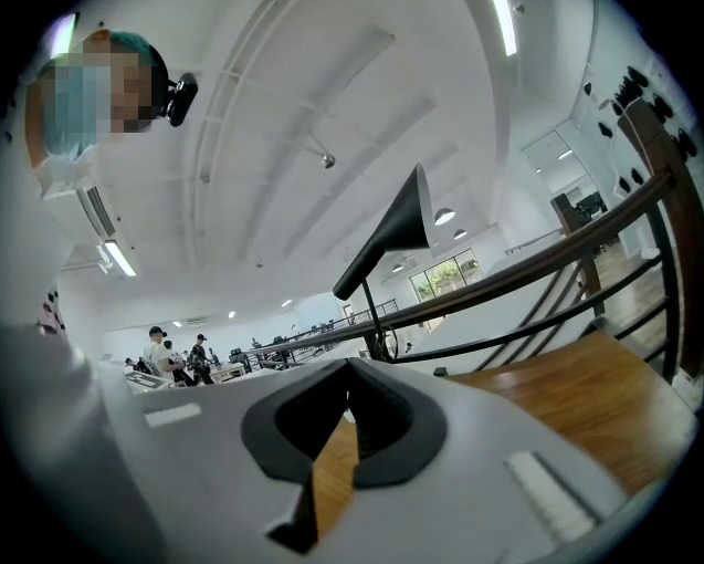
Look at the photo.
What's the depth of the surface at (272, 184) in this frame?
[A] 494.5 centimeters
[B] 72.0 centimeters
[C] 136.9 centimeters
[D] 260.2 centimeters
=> [D]
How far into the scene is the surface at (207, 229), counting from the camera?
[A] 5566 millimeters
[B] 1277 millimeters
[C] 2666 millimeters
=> [C]
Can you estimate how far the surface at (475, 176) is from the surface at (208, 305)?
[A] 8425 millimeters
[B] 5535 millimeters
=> [A]
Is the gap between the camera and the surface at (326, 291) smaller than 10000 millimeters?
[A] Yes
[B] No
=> [A]
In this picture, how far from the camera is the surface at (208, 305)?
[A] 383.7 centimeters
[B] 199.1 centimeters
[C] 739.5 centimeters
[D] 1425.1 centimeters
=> [A]
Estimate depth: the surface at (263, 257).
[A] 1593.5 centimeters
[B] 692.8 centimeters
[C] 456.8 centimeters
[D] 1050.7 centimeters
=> [C]
